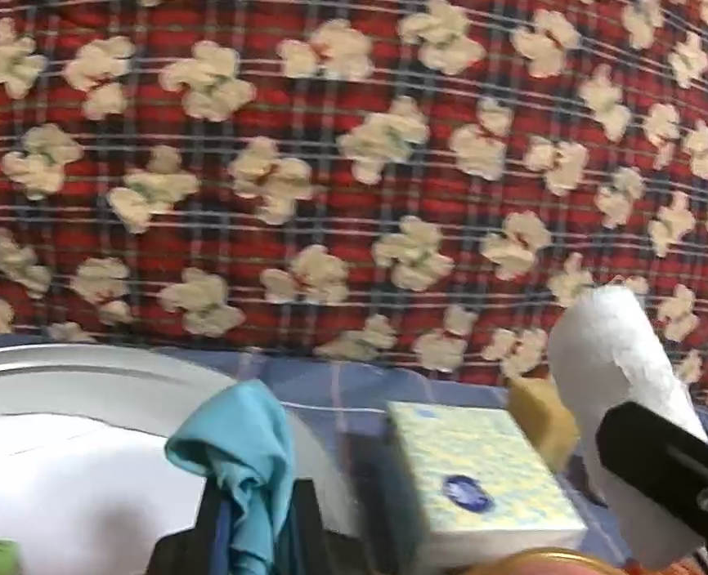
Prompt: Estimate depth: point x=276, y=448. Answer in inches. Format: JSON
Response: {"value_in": 4.5}

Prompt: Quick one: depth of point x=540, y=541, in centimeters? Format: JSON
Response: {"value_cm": 21.6}

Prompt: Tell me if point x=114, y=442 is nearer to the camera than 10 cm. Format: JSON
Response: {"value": false}

